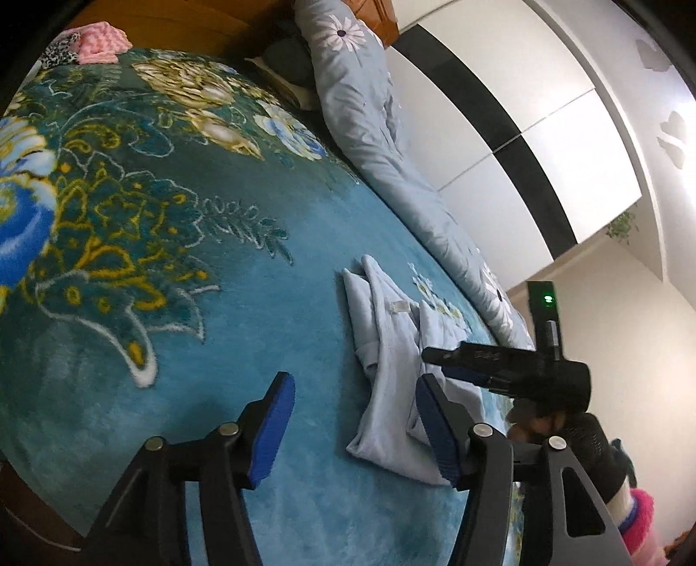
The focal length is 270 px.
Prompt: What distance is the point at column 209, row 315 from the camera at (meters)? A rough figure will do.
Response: 0.15m

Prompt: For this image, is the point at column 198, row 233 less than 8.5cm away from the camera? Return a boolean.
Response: false

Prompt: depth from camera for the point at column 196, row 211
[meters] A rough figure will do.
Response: 0.18m

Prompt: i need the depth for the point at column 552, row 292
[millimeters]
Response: 199mm

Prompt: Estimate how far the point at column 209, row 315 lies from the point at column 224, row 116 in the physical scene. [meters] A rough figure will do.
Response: 0.34m

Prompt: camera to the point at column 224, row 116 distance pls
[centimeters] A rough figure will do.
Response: 29cm

